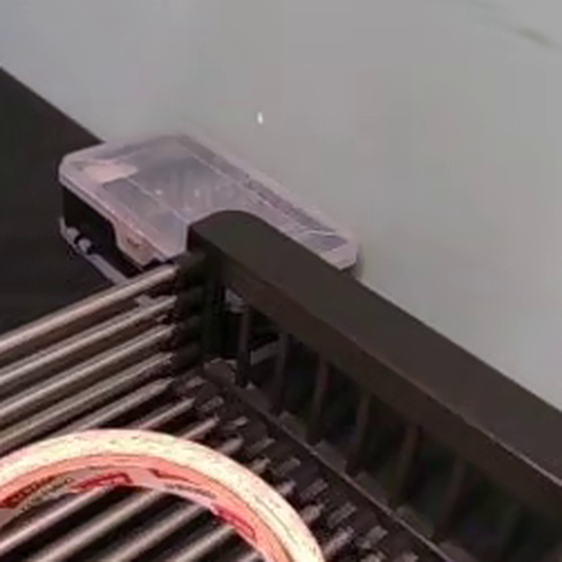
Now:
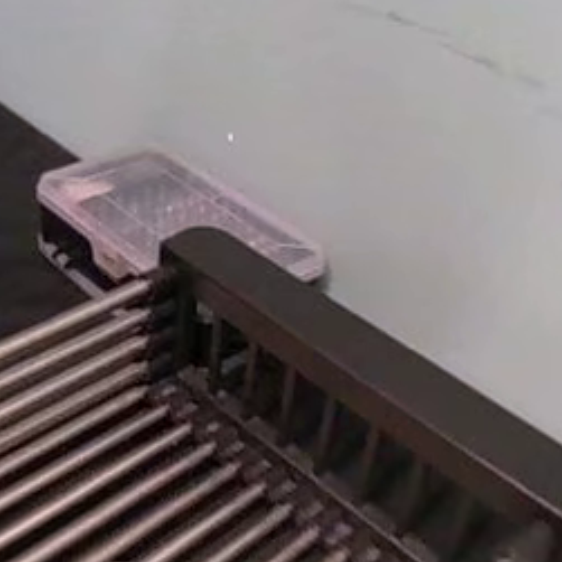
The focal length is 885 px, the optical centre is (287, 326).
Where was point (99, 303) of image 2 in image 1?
[123, 289]
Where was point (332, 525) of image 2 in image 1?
[366, 528]
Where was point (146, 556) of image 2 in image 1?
[169, 556]
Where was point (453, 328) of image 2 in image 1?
[493, 321]
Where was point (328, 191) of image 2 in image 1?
[362, 176]
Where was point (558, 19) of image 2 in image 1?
out of view
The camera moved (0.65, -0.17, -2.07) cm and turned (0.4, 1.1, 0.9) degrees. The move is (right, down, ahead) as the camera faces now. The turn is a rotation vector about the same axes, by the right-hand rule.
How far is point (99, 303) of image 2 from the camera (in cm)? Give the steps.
Match in image 1: (123, 289)
Lens distortion: small
Corrected for the turn = (123, 289) rotated by (-0.4, -1.1, -0.9) degrees = (105, 298)
Shift in x = 105 - 99 = 6 px, too small to triangulate
Estimated depth: about 37.8 cm
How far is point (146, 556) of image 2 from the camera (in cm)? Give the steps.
Match in image 1: (169, 556)
Lens distortion: small
Corrected for the turn = (169, 556) rotated by (-0.4, -1.1, -0.9) degrees = (155, 565)
Shift in x = 155 - 146 = 9 px, too small to triangulate
Estimated depth: about 35.3 cm
